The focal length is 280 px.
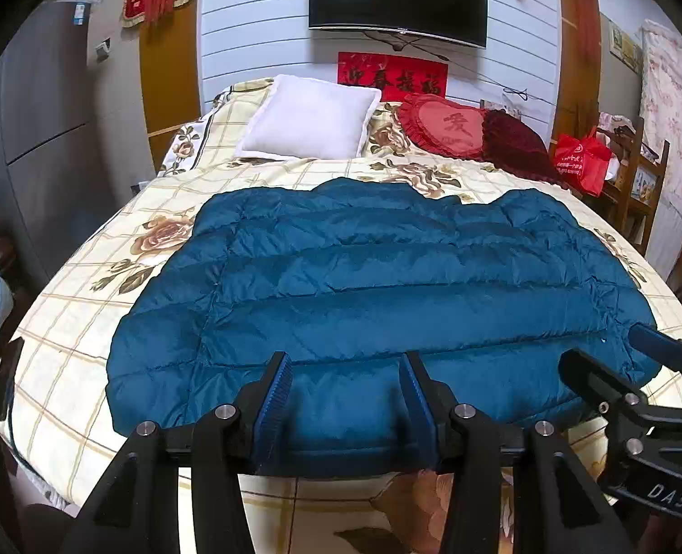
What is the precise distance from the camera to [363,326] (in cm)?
17.5

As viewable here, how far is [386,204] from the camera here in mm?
277

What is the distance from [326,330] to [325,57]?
124.0 centimetres

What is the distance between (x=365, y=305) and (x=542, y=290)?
6.24 inches

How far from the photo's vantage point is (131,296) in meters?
0.313

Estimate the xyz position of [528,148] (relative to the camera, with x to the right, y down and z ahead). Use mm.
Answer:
(889, -625, 1010)

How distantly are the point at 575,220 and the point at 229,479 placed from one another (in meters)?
0.447

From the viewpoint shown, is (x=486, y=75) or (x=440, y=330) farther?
(x=486, y=75)

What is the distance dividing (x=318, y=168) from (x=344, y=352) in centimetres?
63.3

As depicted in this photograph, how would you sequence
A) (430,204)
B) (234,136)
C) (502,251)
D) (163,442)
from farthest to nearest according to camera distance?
(234,136) > (430,204) > (502,251) > (163,442)

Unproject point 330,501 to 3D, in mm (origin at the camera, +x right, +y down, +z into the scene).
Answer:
(-8, 154, 146)

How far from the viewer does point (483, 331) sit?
0.169 meters

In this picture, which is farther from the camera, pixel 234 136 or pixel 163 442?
pixel 234 136

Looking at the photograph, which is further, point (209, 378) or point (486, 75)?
point (486, 75)

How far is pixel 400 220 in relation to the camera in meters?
0.251

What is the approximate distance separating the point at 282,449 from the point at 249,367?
0.189ft

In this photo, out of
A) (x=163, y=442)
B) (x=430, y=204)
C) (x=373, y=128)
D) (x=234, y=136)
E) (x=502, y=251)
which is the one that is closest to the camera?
(x=163, y=442)

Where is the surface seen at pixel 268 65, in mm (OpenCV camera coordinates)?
(-323, -936, 935)

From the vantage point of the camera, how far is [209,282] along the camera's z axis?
8.56 inches

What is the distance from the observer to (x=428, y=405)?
0.261ft

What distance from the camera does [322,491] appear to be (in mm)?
152

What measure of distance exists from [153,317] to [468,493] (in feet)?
0.709

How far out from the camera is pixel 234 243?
0.254 m
